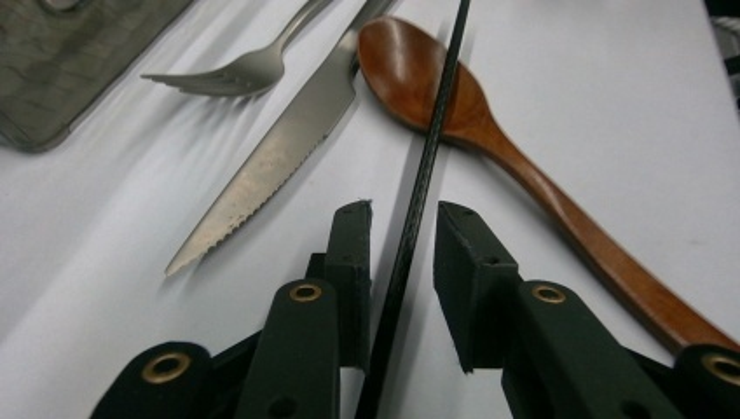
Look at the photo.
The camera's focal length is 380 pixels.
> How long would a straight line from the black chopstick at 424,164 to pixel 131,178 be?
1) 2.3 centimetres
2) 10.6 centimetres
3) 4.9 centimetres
2
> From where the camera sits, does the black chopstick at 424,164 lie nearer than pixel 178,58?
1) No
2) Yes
2
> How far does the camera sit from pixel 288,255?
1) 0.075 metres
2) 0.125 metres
2
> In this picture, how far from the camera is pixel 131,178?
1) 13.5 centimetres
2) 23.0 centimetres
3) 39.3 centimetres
1
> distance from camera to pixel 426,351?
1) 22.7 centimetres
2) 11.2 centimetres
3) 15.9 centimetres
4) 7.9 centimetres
2
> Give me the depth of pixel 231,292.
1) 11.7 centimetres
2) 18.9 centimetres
1
